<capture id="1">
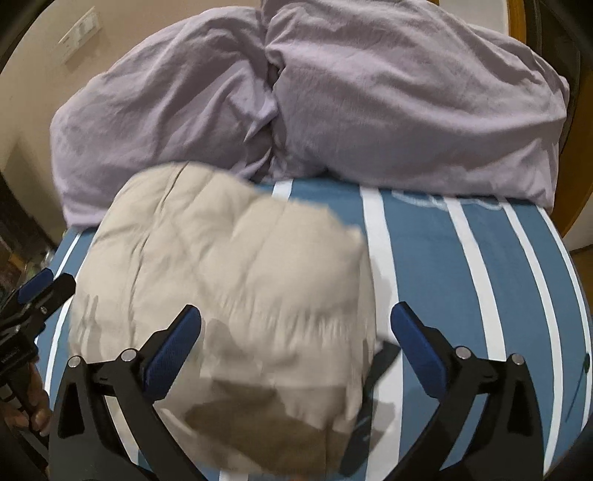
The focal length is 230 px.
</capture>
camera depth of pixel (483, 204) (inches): 11.6
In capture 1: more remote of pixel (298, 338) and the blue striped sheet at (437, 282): blue striped sheet at (437, 282)
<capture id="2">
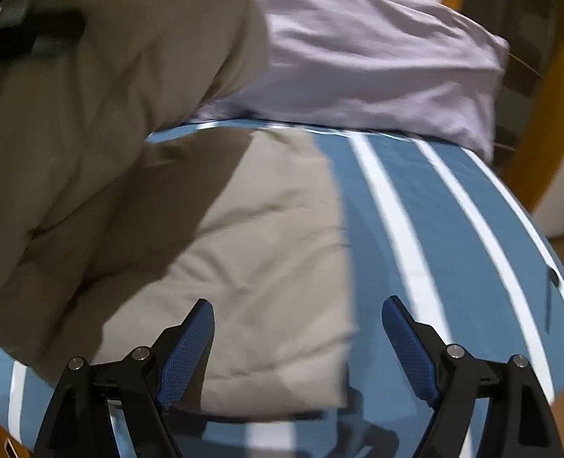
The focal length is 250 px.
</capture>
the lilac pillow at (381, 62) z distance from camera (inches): 12.8
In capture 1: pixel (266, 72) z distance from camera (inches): 11.4
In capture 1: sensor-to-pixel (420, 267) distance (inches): 9.7
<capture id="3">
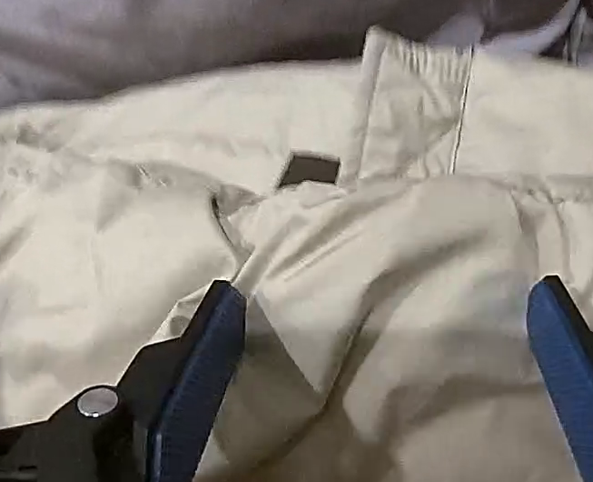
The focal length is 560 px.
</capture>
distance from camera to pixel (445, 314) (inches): 5.3
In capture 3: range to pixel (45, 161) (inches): 8.3
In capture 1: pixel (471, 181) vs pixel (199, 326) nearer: pixel (199, 326)
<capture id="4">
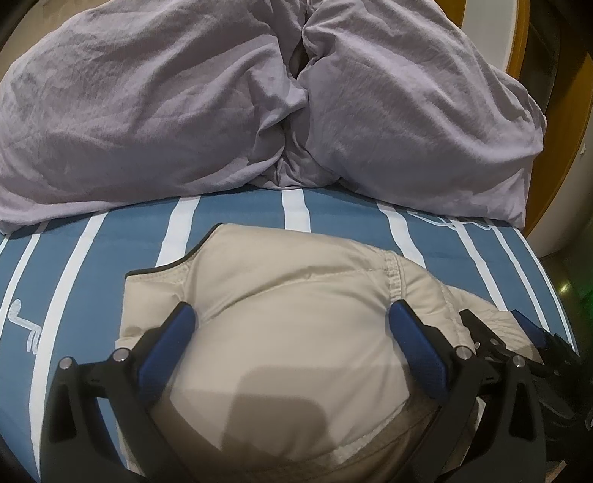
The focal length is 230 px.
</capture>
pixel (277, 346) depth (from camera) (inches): 3.5
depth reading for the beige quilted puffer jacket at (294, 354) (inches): 3.5
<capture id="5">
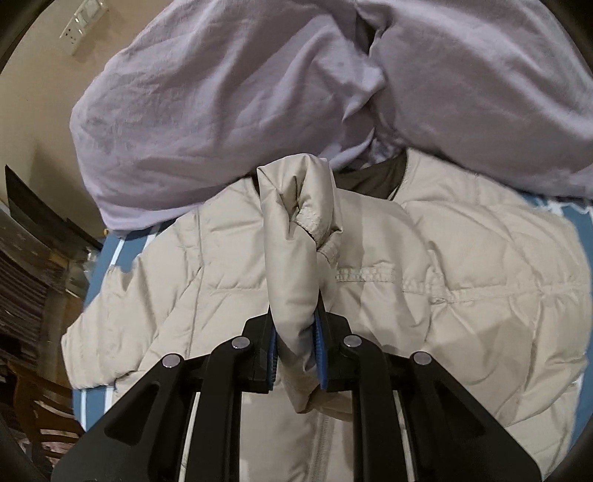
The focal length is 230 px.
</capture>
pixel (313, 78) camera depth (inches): 8.1
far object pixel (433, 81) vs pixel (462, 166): pixel (462, 166)
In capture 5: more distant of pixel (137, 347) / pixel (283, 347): pixel (137, 347)
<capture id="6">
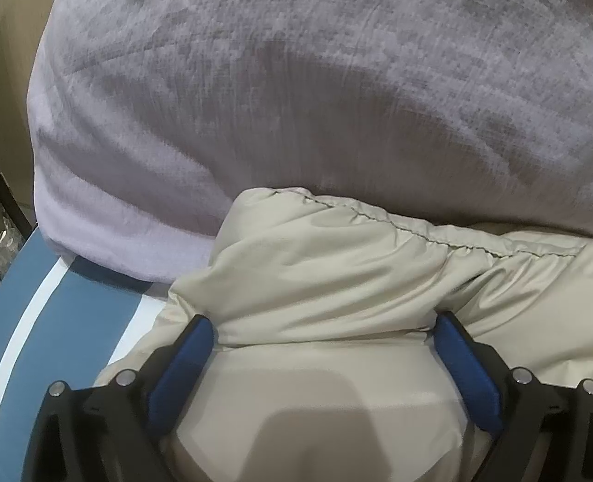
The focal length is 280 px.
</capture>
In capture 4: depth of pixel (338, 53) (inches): 7.5
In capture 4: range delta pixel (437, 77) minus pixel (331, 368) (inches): 4.1
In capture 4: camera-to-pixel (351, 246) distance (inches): 4.8
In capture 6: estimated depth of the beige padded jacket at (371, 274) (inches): 3.7
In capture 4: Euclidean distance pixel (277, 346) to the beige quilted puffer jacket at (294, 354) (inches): 0.3
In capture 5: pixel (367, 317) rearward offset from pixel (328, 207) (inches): 1.6
